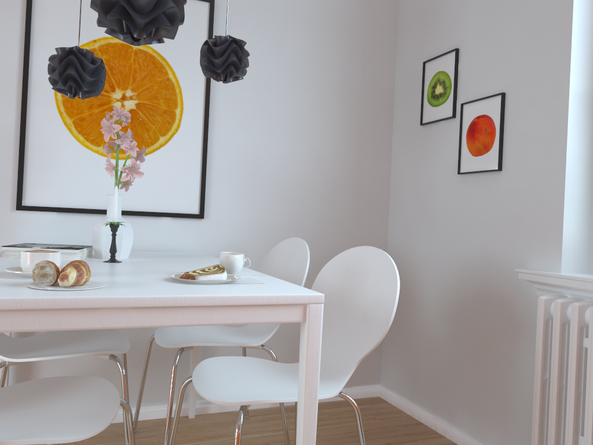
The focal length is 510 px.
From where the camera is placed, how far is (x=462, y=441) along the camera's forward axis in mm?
2221

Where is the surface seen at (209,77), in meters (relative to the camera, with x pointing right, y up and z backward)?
(-0.34, 0.66, -2.44)

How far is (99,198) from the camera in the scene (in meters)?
2.27

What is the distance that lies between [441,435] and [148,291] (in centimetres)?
177

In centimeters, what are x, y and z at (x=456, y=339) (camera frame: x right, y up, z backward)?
(79, -55, -231)

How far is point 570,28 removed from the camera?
72.8 inches

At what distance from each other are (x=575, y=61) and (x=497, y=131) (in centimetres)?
39

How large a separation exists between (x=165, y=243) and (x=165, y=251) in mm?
38

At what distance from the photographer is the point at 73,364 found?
2.25 m

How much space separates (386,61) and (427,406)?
181 centimetres

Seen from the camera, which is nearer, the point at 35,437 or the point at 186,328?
the point at 35,437

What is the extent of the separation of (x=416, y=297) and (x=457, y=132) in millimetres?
835

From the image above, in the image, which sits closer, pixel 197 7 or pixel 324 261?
pixel 197 7

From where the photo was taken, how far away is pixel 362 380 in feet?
9.21

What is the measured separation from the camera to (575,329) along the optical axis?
5.34ft

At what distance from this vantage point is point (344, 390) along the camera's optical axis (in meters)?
2.75

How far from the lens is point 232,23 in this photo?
250cm

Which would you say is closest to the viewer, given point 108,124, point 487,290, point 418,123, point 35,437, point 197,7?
point 35,437

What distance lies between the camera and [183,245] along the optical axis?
243 cm

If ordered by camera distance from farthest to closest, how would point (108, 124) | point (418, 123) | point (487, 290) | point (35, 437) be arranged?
1. point (418, 123)
2. point (487, 290)
3. point (108, 124)
4. point (35, 437)

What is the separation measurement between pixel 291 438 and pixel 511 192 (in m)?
1.39

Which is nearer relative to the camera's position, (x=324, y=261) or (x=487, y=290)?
(x=487, y=290)

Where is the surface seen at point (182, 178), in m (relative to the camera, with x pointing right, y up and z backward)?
(-0.46, 0.18, -2.41)
